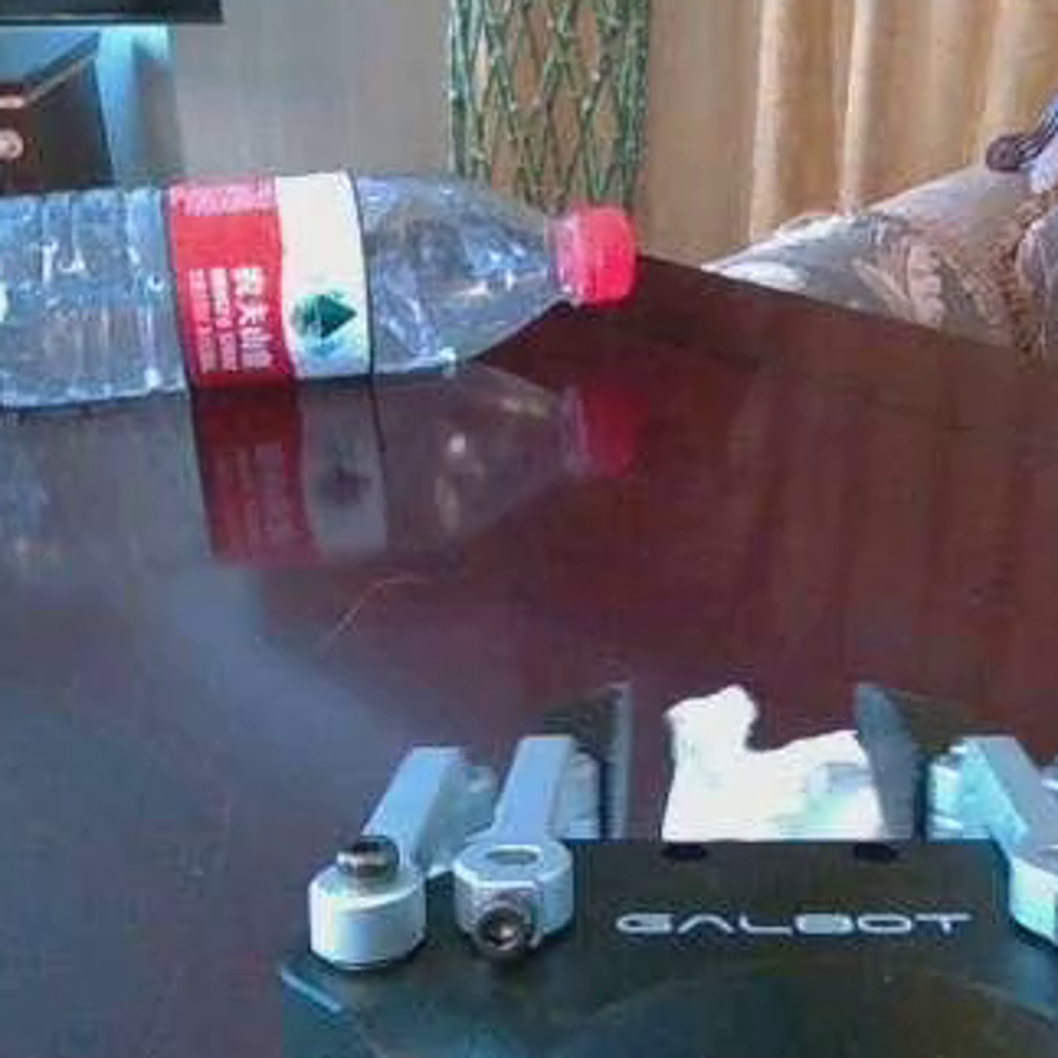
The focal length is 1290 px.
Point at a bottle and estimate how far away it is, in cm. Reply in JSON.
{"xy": [86, 296], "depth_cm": 36.8}
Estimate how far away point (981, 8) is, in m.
2.192
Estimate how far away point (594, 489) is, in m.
0.343
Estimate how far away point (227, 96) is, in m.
2.397
